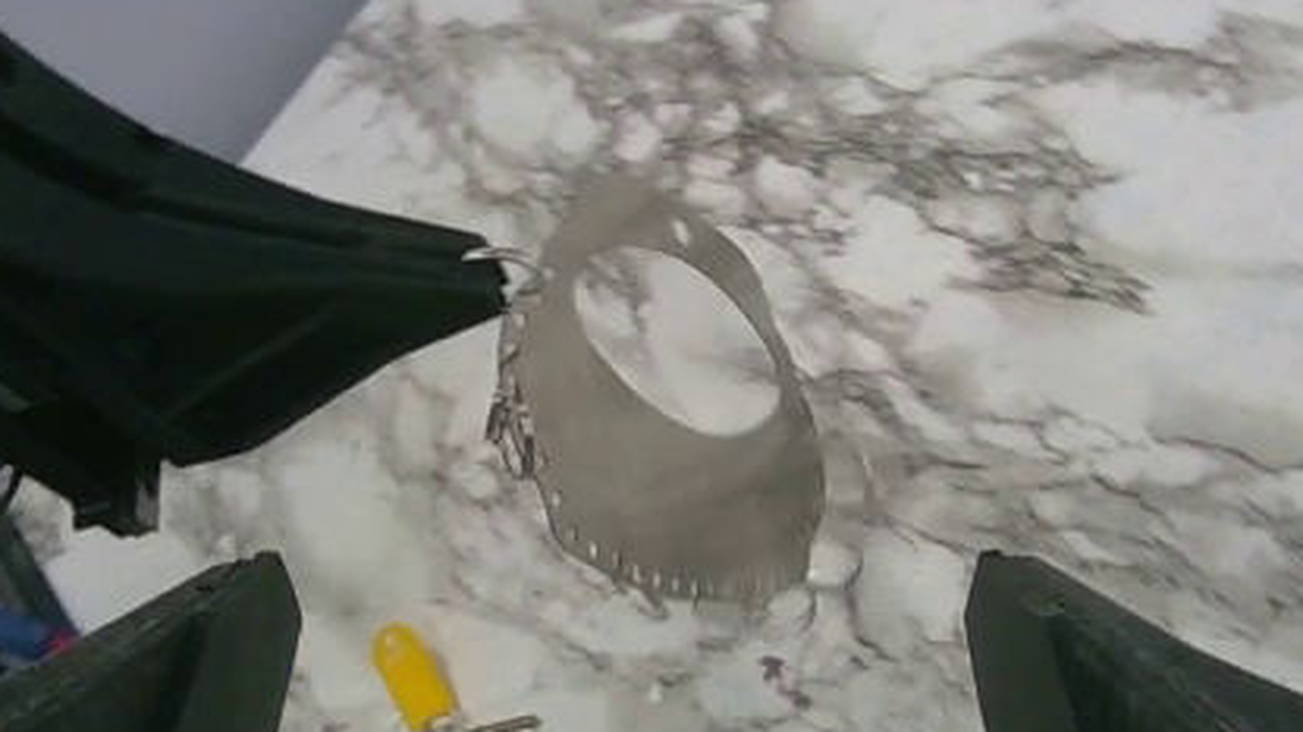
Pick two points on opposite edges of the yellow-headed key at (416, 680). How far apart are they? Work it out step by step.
Physical size ≈ 4.1 cm
Opposite edges: (389, 626), (435, 718)
Size in the image = √((435 - 389)² + (718 - 626)²) = 103 px
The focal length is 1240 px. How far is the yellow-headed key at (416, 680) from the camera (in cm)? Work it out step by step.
Depth = focal length × physical size / size in the image = 1240 × 4.1 / 103 = 49.4 cm
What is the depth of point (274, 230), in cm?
26.5
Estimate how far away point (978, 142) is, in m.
0.469
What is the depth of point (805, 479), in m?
0.433
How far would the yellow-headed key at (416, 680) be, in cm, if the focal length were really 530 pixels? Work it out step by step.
Depth = focal length × physical size / size in the image = 530 × 4.1 / 103 = 21.1 cm
